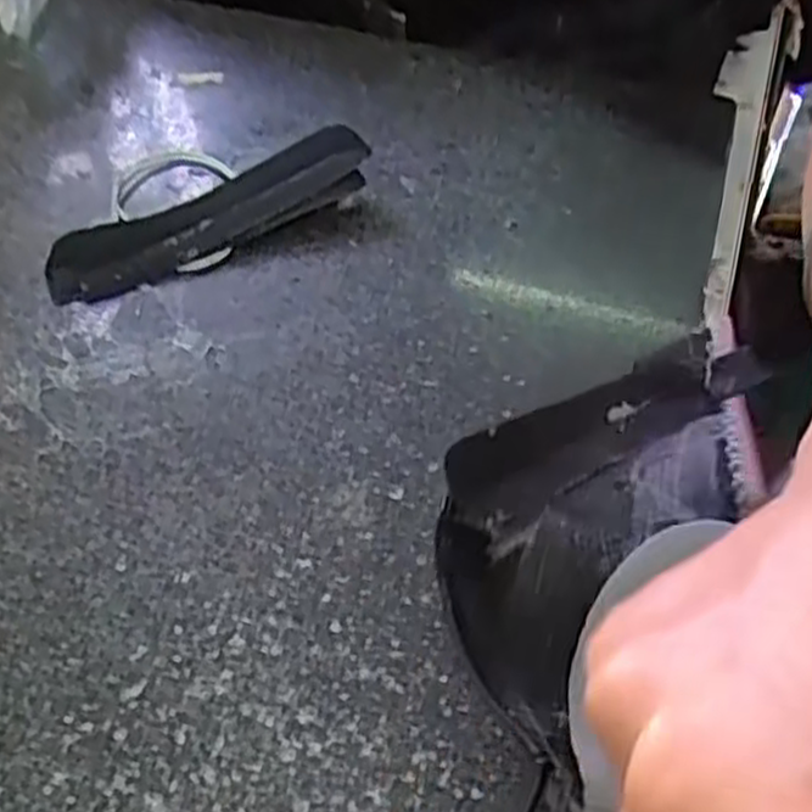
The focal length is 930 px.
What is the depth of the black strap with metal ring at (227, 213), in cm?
34.1
